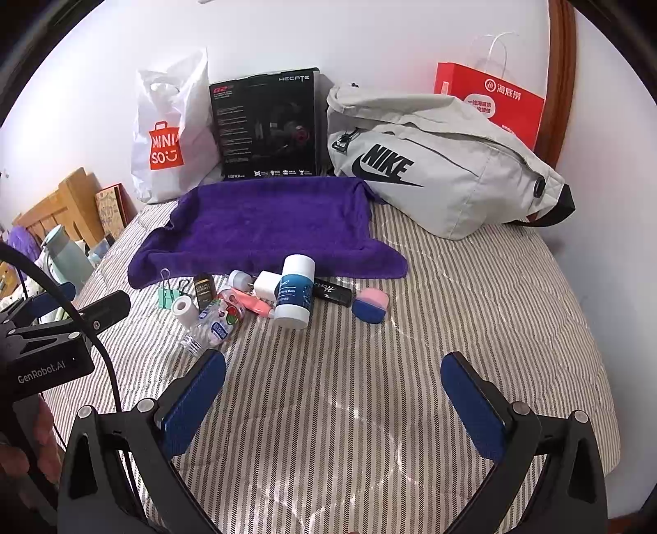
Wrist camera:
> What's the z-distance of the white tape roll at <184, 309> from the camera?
about 24.8 cm
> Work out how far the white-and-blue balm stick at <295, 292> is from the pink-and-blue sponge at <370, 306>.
about 8.0 cm
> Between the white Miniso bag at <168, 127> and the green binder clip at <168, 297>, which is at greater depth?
the white Miniso bag
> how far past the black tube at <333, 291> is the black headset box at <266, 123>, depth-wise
about 12.1 cm
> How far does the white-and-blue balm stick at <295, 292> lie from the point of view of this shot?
about 25.2 cm
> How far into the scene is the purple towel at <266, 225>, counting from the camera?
about 38.5 cm
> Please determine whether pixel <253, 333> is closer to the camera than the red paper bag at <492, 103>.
yes
